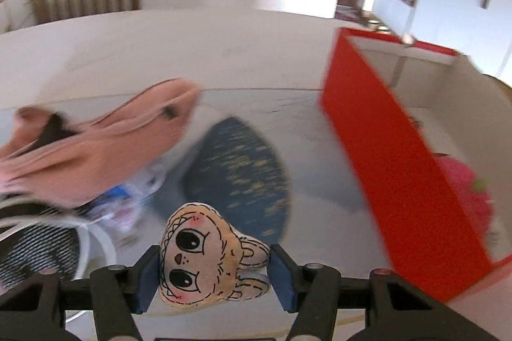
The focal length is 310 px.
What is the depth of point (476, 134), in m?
0.306
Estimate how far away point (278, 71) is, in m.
0.428
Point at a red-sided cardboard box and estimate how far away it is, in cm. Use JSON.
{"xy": [397, 159], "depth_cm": 22.5}
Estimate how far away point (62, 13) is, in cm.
103.8
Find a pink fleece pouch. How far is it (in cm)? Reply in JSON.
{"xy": [94, 147], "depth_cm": 18.8}
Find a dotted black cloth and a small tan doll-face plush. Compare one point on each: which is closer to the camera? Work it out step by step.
Dotted black cloth: pixel (40, 246), depth: about 20.6 cm
Small tan doll-face plush: pixel (208, 261), depth: about 13.3 cm
Comparison: 13.3 < 20.6
Closer: small tan doll-face plush
